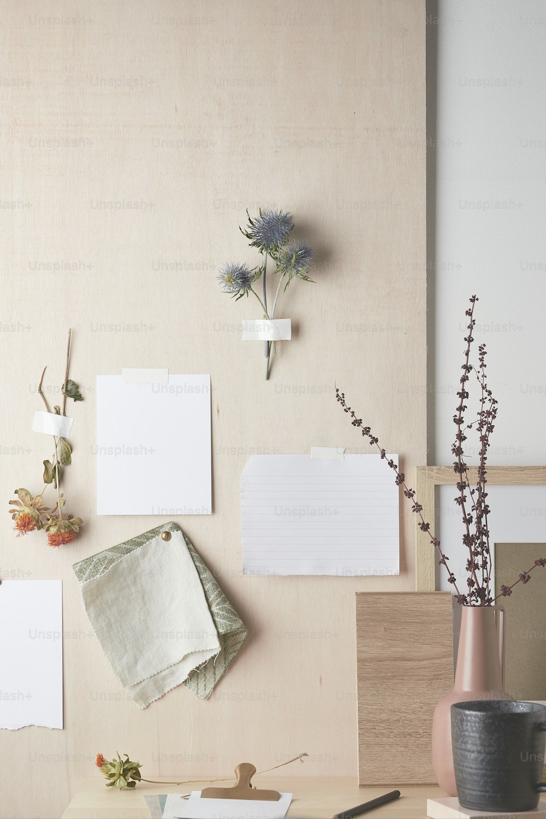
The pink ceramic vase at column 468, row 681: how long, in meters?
approx. 0.211m
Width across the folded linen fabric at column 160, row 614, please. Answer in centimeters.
approx. 22.2cm
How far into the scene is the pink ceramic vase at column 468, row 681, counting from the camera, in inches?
approx. 49.3in
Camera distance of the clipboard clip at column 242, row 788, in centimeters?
approx. 130.2cm
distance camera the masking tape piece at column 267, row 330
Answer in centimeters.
approx. 142.2cm
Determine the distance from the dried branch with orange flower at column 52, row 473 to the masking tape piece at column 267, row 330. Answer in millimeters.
approx. 331mm
